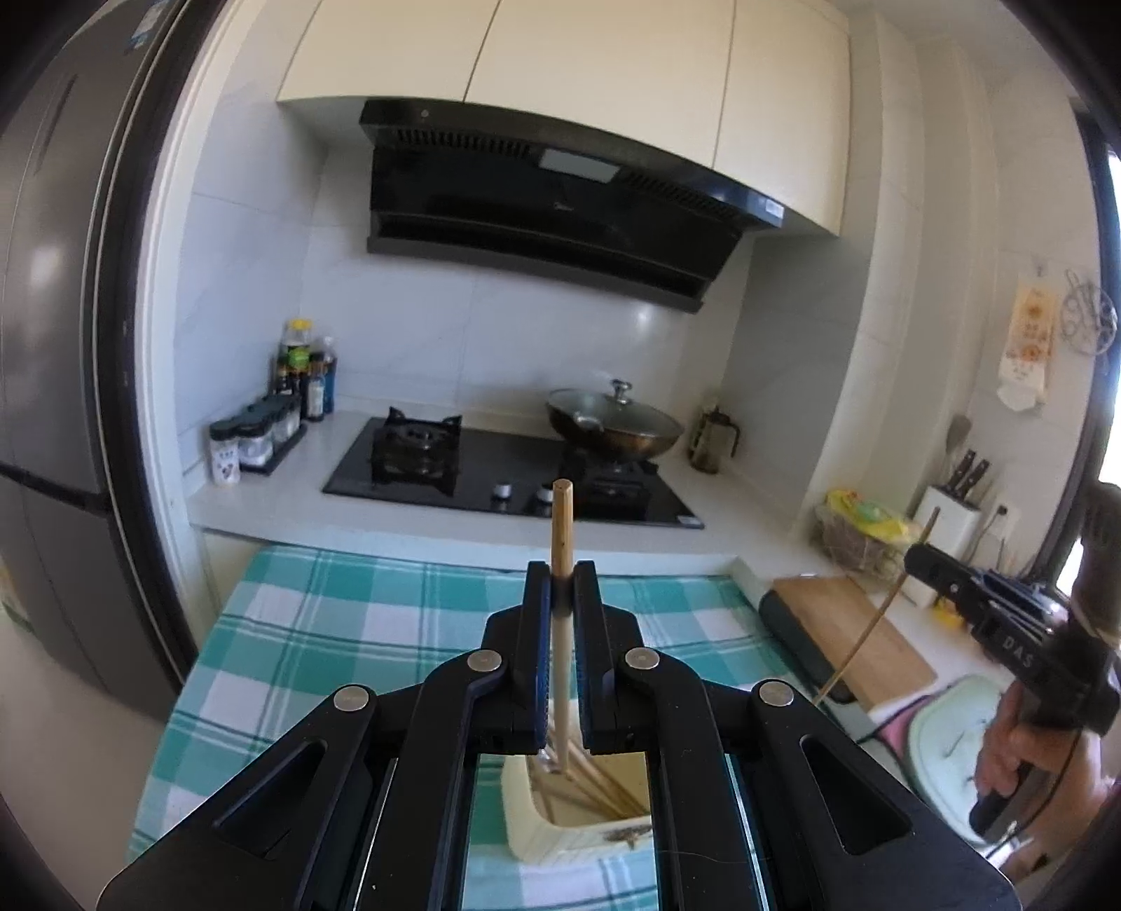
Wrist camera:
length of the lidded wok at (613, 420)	293 mm
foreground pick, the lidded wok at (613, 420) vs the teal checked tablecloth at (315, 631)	the teal checked tablecloth
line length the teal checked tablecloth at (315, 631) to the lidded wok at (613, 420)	662 mm
